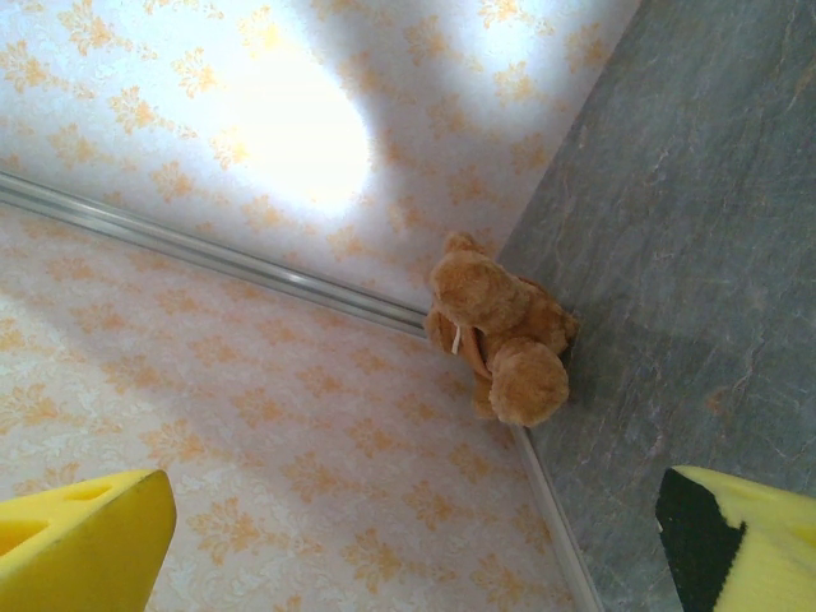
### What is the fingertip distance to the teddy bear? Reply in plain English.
The straight-line distance between the gripper tips and the teddy bear is 356 mm.

